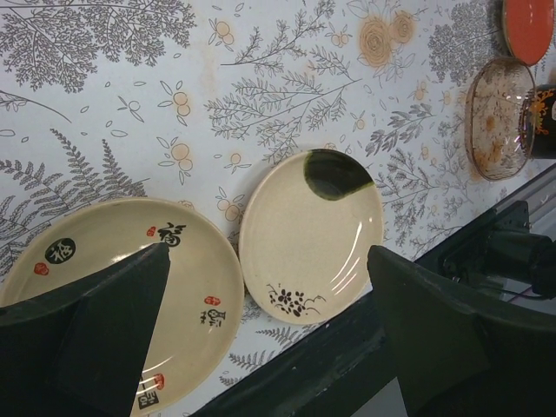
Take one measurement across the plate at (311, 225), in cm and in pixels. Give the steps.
Physical span: about 14.9 cm
Edges: (283, 321), (337, 151)
Apparent span = sqrt((337 - 283)^2 + (321 - 151)^2) = 178 px
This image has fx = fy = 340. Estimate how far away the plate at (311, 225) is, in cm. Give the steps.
Depth = focal length * physical span / apparent span = 340 * 14.9 / 178 = 28.5 cm
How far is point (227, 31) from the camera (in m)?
0.246
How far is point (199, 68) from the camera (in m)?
0.240
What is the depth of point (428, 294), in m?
0.092
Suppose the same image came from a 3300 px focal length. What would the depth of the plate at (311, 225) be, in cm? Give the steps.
Depth = focal length * physical span / apparent span = 3300 * 14.9 / 178 = 276.2 cm
